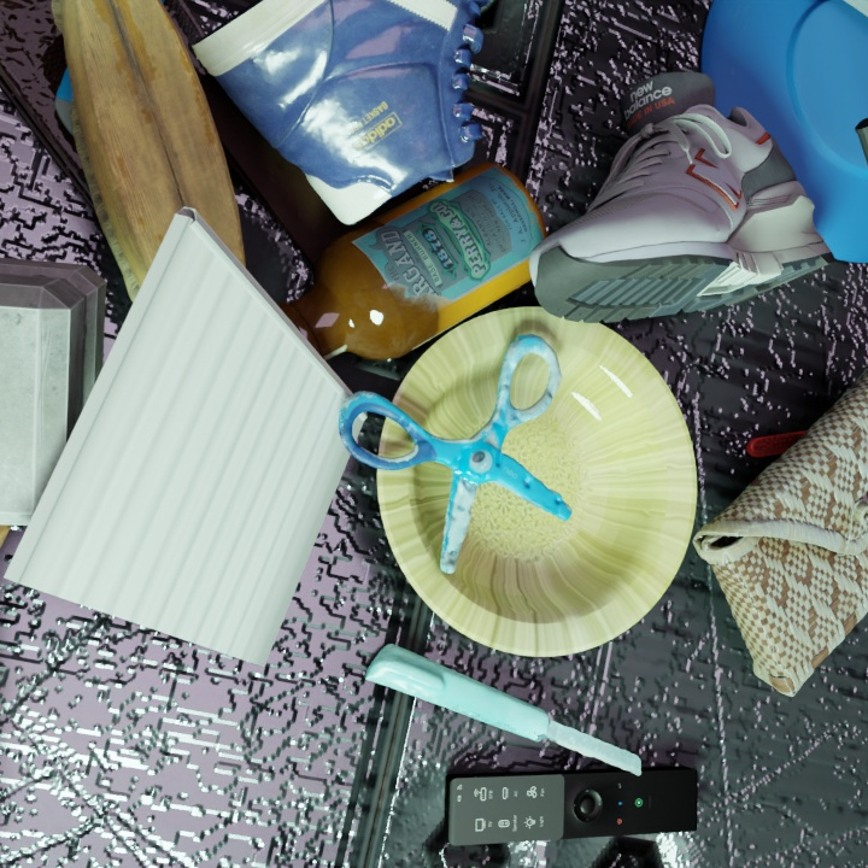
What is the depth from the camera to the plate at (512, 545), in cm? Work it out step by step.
Edges: (536, 307), (536, 657)
True size parallel to the image plane ≈ 19.0 cm
Apparent size = 657 − 307 = 350 px
Focal length ≈ 1110 px
Distance from the camera = focal length × true size / apparent size = 1110 × 19.0 / 350 = 60.3 cm
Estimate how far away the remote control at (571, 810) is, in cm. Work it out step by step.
Edges: (445, 812), (698, 800)
True size parallel to the image plane ≈ 13.8 cm
Apparent size = √((698 − 445)² + (812 − 800)²) = 253 px
Distance from the camera = focal length × true size / apparent size = 1110 × 13.8 / 253 = 60.5 cm
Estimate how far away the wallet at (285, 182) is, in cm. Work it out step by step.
Edges: (201, 75), (342, 235)
True size parallel to the image plane ≈ 11.1 cm
Apparent size = √((342 − 201)² + (235 − 75)²) = 213 px
Distance from the camera = focal length × true size / apparent size = 1110 × 11.1 / 213 = 57.8 cm
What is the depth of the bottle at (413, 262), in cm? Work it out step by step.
Edges: (306, 333), (535, 200)
True size parallel to the image plane ≈ 13.6 cm
Apparent size = √((535 − 306)² + (333 − 200)²) = 265 px
Distance from the camera = focal length × true size / apparent size = 1110 × 13.6 / 265 = 57.0 cm
